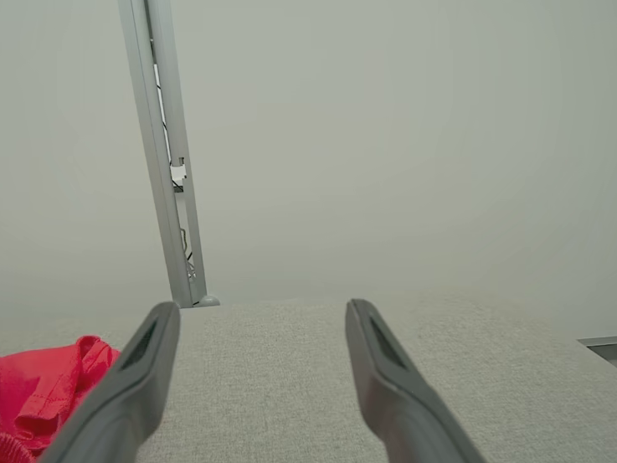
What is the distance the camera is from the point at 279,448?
25.7 centimetres

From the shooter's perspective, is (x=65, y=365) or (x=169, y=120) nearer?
(x=65, y=365)

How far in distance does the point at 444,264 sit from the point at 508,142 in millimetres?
233

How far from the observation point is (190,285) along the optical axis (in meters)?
0.737

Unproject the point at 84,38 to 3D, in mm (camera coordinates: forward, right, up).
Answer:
(573, -330, 285)

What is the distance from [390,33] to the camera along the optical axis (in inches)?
25.67

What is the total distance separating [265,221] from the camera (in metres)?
0.719

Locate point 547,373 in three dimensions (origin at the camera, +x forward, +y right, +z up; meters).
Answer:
(0.347, 0.187, -0.113)

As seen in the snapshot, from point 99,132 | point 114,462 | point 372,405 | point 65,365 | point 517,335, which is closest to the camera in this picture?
point 114,462

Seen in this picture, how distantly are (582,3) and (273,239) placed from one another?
60.2 cm

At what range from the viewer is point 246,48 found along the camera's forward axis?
2.053 feet

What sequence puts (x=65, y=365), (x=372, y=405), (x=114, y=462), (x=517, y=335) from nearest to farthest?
1. (x=114, y=462)
2. (x=372, y=405)
3. (x=65, y=365)
4. (x=517, y=335)

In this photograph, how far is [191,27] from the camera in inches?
23.70

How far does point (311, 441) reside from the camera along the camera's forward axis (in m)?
0.264

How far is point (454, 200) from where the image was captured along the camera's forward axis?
2.473 ft

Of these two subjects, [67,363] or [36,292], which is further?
[36,292]

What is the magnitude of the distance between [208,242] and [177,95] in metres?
0.250

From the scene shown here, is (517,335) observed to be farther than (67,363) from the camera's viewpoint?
Yes

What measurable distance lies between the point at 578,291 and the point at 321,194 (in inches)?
21.54

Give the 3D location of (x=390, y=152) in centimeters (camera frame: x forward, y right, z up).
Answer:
(71.1, 13.2, 13.0)

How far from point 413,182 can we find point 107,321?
531 mm

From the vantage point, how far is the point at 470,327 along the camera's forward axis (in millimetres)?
418

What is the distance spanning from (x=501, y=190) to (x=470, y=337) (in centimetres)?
43.8
